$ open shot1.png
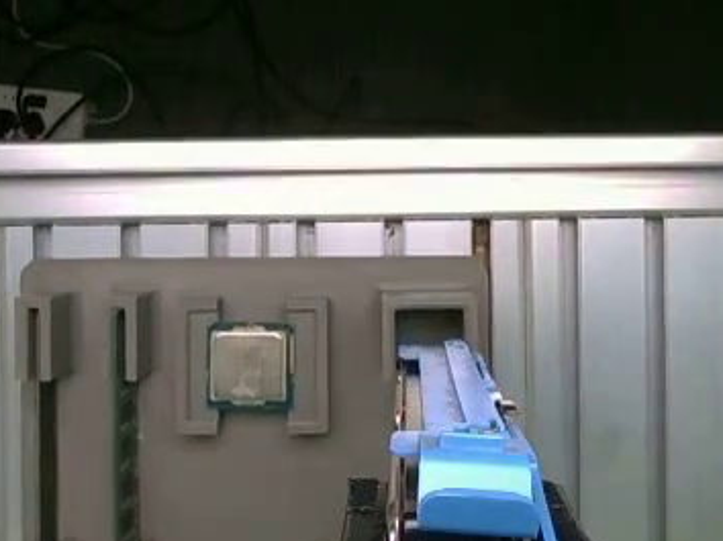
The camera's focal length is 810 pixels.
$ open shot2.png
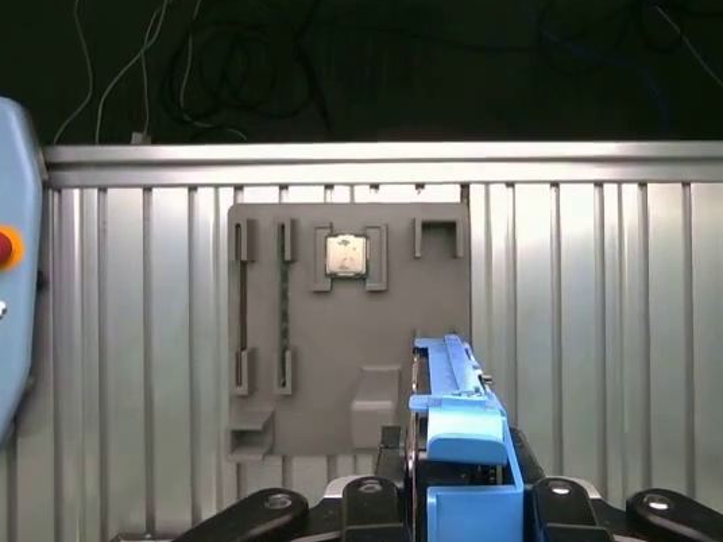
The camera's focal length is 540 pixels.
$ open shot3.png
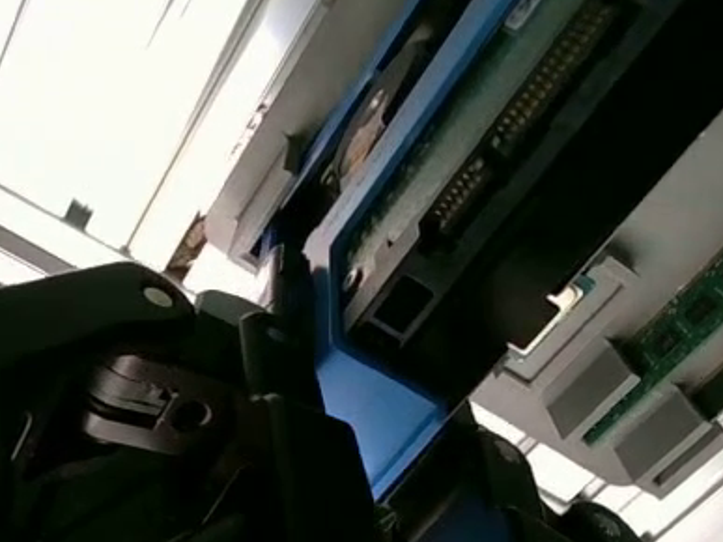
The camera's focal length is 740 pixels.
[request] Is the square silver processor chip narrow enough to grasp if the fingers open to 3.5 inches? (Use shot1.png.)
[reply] yes
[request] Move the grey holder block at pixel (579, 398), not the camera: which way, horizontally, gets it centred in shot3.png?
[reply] left
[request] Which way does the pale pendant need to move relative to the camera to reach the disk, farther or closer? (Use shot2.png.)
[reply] closer
